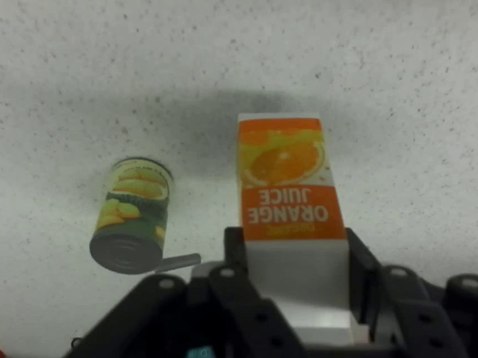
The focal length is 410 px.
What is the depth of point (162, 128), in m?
0.246
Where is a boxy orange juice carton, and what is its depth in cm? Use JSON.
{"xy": [291, 219], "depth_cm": 15.6}
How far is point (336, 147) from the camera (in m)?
0.250
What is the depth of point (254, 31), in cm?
19.9
